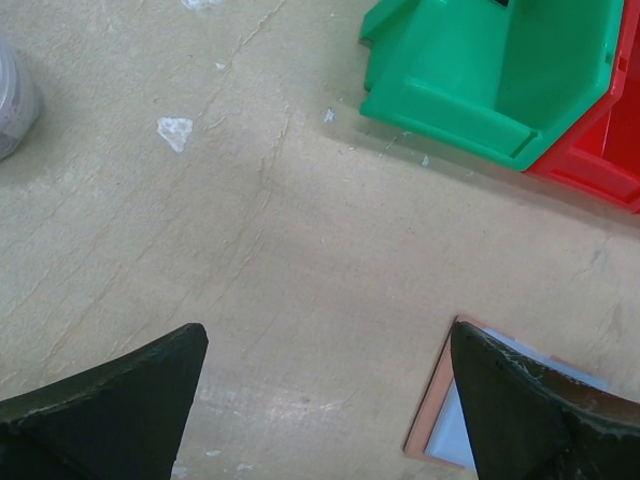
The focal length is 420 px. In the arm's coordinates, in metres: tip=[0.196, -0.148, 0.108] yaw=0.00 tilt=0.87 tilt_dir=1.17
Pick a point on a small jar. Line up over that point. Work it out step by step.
Small jar: at (19, 97)
Spot straight below the gripper: (261, 298)
Offset right in the image ~ -0.100 m
Offset up in the image ~ 0.086 m
Image right, in the arm's axes = (cos(yaw), sin(yaw)) = (cos(0.00), sin(0.00)) = (1.000, 0.000)
Image up, in the arm's axes = (-sin(yaw), cos(yaw)) = (0.000, 1.000)
Move = offset right * image right + offset up * image up = -0.100 * (1.000, 0.000) + 0.086 * (0.000, 1.000) = (-0.100, 0.086) m
Goal = tip + move = (0.196, -0.148) + (-0.100, 0.086) = (0.096, -0.062) m
Distance to move = sqrt((-0.100)**2 + 0.086**2) = 0.132 m
Already lined up (within 0.02 m)? 0.132 >= 0.02, so no
